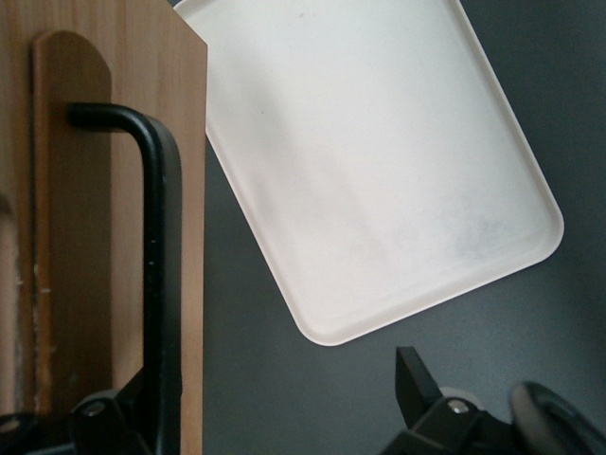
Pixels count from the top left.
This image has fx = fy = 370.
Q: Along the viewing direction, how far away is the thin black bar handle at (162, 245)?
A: About 0.11 meters
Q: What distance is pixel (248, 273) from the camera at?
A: About 0.38 meters
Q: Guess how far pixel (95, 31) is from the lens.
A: About 0.13 meters
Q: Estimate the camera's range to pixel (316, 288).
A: About 0.37 meters
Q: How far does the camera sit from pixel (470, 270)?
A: About 0.35 meters
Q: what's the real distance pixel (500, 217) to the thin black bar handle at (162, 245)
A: About 0.32 meters
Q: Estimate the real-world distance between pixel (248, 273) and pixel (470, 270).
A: About 0.22 meters
